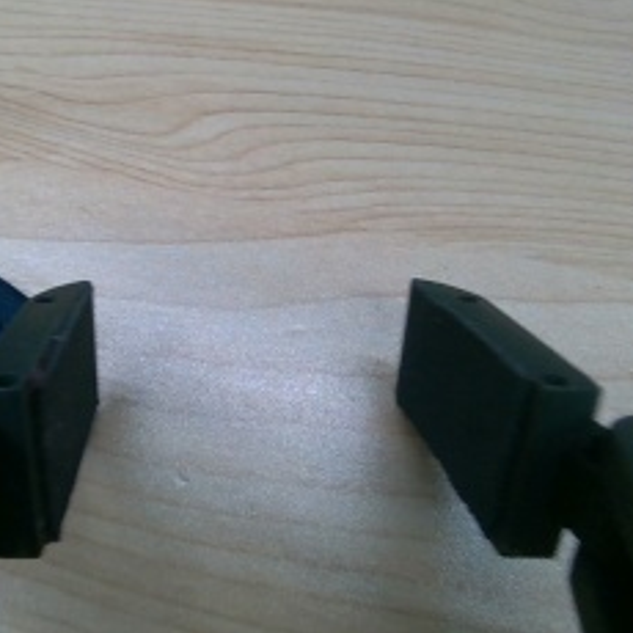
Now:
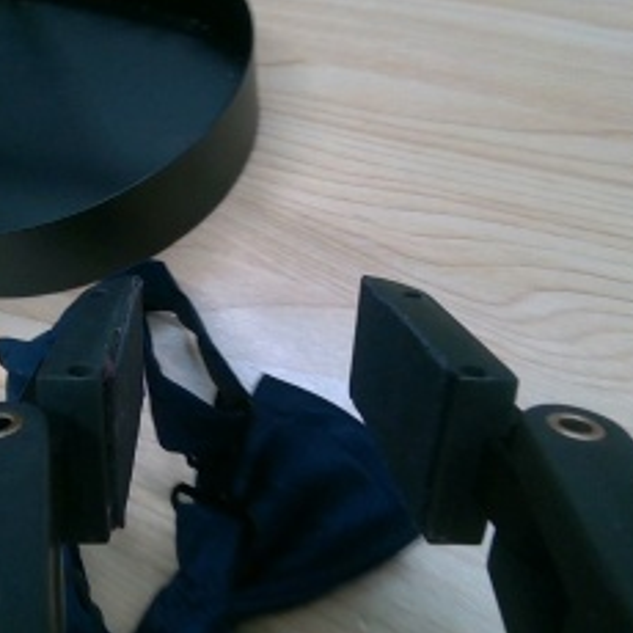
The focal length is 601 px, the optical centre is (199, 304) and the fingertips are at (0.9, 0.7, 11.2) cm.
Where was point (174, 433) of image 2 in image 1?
out of view
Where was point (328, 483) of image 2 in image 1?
out of view
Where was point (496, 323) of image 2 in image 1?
[161, 152]
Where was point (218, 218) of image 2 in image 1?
out of view
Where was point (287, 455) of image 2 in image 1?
out of view
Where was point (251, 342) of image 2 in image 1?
out of view
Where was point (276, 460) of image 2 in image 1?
out of view
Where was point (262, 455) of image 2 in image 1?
out of view
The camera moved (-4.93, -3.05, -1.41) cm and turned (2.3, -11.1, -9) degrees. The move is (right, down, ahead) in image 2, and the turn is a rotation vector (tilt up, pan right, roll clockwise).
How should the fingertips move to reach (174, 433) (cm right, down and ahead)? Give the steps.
Same point in image 1: out of view, so can't triangulate
Depth by eye ≈ 12.6 cm
Right of the camera = (x - centre x) * depth / focal length = (174 - 199) * 12.6 / 601 = -0.5 cm
Down from the camera = (y - centre y) * depth / focal length = (433 - 304) * 12.6 / 601 = 2.7 cm
Offset = (right, down, depth) - fingertips = (-0.5, 2.7, 12.6) - (0.9, 0.7, 11.2) = (-1.4, 2.0, 1.4) cm
Between the fingers? no
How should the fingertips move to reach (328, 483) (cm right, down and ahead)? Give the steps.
Same point in image 1: out of view, so can't triangulate
Depth by eye ≈ 11.2 cm
Right of the camera = (x - centre x) * depth / focal length = (328 - 199) * 11.2 / 601 = 2.4 cm
Down from the camera = (y - centre y) * depth / focal length = (483 - 304) * 11.2 / 601 = 3.3 cm
Offset = (right, down, depth) - fingertips = (2.4, 3.3, 11.2) - (0.9, 0.7, 11.2) = (1.5, 2.6, 0.0) cm
Between the fingers? no
